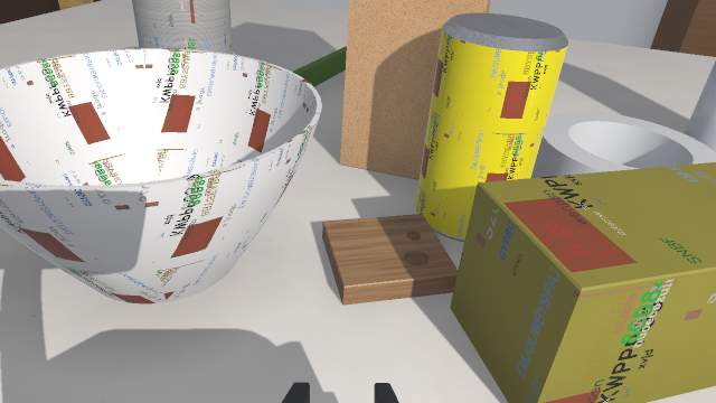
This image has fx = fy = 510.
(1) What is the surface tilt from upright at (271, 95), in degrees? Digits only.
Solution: 22
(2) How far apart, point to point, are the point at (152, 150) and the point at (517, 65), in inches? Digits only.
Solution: 8.4
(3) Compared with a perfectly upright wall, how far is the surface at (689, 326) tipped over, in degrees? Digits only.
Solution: 0
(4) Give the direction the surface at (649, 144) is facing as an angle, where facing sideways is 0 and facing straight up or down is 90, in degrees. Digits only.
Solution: 0
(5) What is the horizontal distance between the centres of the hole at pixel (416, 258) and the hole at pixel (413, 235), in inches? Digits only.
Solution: 0.8
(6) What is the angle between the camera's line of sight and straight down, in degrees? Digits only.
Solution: 59
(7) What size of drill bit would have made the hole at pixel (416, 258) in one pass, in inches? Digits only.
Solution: 0.5
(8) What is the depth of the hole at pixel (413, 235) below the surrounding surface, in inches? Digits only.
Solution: 0.2
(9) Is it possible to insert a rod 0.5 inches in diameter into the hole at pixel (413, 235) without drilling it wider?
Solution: No.
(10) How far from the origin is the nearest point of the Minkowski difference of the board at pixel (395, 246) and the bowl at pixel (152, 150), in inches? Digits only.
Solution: 1.4
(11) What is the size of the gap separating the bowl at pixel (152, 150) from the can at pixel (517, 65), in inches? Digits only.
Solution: 2.7
